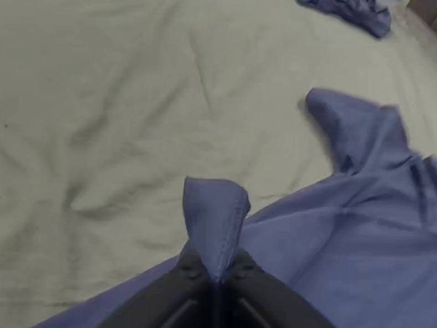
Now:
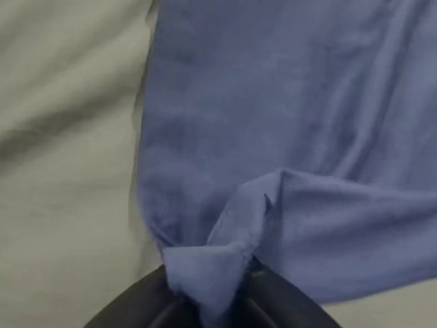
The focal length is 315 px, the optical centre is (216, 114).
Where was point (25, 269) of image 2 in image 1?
out of view
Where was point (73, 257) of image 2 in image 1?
out of view
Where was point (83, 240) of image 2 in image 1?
out of view
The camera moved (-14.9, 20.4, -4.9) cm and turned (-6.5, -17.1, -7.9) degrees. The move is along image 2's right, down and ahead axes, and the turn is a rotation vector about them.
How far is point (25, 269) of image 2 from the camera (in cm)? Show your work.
Match in image 1: out of view, so can't triangulate
Estimated depth ≈ 10.7 cm
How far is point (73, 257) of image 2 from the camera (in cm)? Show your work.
Match in image 1: out of view, so can't triangulate
Estimated depth ≈ 11.6 cm
